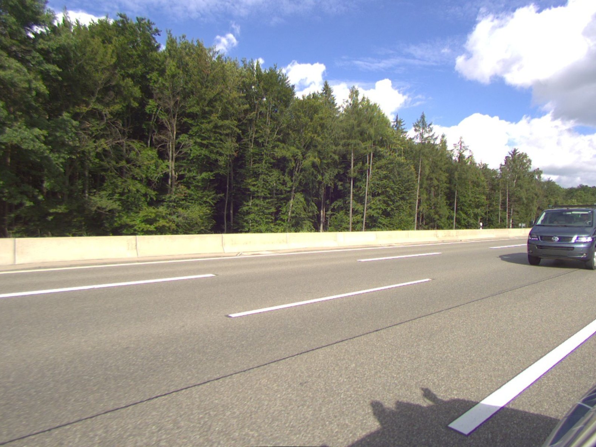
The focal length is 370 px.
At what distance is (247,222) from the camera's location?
53263mm

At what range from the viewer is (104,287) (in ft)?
25.5

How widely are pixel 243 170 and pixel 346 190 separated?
86.3 ft

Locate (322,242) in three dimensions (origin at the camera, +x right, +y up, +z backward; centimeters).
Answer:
(127, -94, -1930)

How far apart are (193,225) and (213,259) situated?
29.5m

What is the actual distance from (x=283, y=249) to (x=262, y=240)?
1.10 m

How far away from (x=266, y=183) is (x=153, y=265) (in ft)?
131

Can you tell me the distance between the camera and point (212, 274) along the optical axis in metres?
9.63

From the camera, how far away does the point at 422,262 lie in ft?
43.2

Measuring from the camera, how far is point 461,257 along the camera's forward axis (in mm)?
15082

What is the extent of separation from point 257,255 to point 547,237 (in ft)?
33.7

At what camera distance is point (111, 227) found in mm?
33331

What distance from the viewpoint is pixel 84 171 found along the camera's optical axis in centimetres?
3727

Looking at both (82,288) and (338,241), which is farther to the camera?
(338,241)

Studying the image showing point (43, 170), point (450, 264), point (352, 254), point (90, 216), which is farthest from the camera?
point (90, 216)

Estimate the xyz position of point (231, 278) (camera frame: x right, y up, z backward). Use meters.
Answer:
(-1.63, -1.31, -9.10)

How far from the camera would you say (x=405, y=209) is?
6752cm

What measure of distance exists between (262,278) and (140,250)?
6408mm

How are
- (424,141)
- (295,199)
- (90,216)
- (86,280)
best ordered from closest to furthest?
(86,280)
(90,216)
(295,199)
(424,141)

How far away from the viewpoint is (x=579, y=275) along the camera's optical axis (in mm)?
10246

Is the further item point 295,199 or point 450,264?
point 295,199

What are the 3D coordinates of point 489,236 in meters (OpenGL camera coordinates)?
(16.50, -1.07, -32.20)

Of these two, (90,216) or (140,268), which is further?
(90,216)
